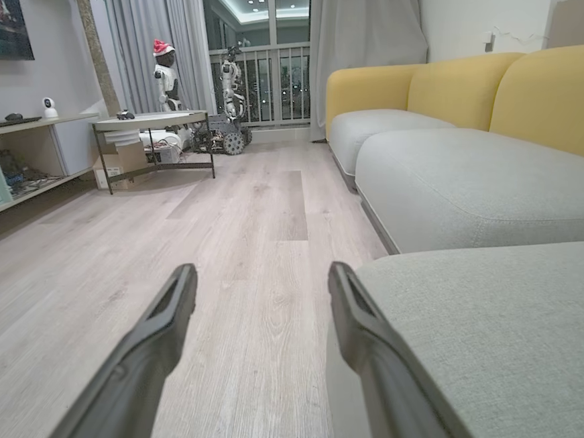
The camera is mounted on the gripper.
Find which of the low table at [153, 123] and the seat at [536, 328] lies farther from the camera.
the low table
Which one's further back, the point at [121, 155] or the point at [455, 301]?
the point at [121, 155]
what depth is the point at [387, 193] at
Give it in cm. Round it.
118 cm
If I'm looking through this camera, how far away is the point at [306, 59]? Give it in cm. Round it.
360 cm
